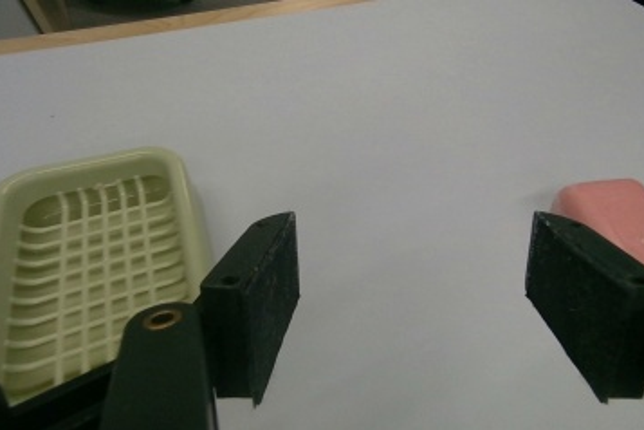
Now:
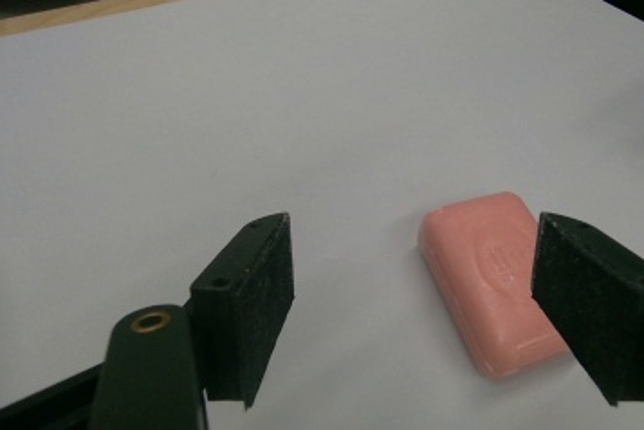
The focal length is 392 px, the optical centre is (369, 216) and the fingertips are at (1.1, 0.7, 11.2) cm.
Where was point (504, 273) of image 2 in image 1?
[635, 237]
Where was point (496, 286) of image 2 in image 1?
[630, 245]
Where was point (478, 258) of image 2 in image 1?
[612, 224]
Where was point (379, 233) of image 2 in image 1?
[513, 205]
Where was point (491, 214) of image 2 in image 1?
[618, 193]
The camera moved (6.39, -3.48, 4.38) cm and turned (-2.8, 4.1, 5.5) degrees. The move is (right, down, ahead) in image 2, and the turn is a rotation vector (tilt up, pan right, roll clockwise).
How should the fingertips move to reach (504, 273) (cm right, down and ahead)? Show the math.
Match in image 1: (635, 237)
Lens distortion: small
Corrected for the turn = (635, 237) rotated by (2.8, -4.1, -5.5) degrees = (596, 194)
Parallax in x = 596 − 504 = 92 px
Pixels from centre = 596 − 369 = 227 px
Depth = (focal length × move right − pixels from centre × move ahead) ÷ parallax = (392 × 6.39 − 227 × 4.38) ÷ 92 = (2504.88 − 994.26) ÷ 92 = 1510.62 ÷ 92 = 16.4 cm
Right of the camera = (x − centre x) × depth ÷ focal length = (504 − 369) × 16.4 ÷ 392 = 5.6 cm
Down from the camera = (y − centre y) × depth ÷ focal length = (273 − 216) × 16.4 ÷ 392 = 2.4 cm
Offset = (right, down, depth) − fingertips = (5.6, 2.4, 16.4) − (1.1, 0.7, 11.2) = (4.5, 1.7, 5.2) cm
Would closing now pinch that exact spot? no
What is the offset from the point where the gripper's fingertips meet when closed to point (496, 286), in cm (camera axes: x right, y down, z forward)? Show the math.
Match in image 1: (630, 245)
Lens distortion: small
Corrected for the turn = (630, 245) rotated by (2.8, -4.1, -5.5) degrees = (592, 202)
Parallax in x = 592 − 496 = 96 px
Pixels from centre = 592 − 369 = 223 px
Depth = (focal length × move right − pixels from centre × move ahead) ÷ parallax = (392 × 6.39 − 223 × 4.38) ÷ 96 = (2504.88 − 976.74) ÷ 96 = 1528.14 ÷ 96 = 15.9 cm
Right of the camera = (x − centre x) × depth ÷ focal length = (496 − 369) × 15.9 ÷ 392 = 5.2 cm
Down from the camera = (y − centre y) × depth ÷ focal length = (286 − 216) × 15.9 ÷ 392 = 2.8 cm
Offset = (right, down, depth) − fingertips = (5.2, 2.8, 15.9) − (1.1, 0.7, 11.2) = (4.1, 2.1, 4.7) cm
Would closing now pinch that exact spot? no
